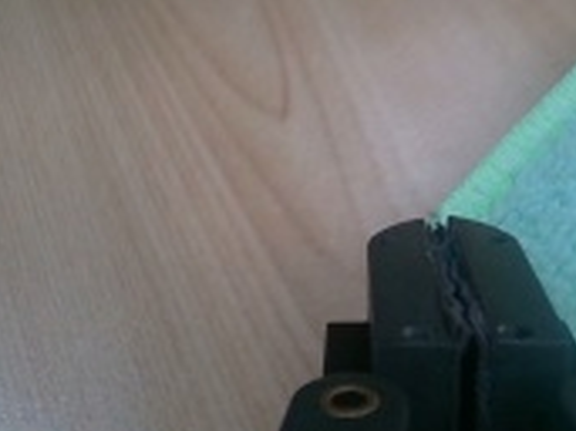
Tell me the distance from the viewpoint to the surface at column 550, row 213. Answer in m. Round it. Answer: 0.13
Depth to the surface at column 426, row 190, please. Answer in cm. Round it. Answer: 14
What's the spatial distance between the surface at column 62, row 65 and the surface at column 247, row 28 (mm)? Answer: 41
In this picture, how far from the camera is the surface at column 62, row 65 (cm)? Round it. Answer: 17
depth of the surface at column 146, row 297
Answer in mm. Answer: 140
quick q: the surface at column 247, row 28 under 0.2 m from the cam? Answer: yep
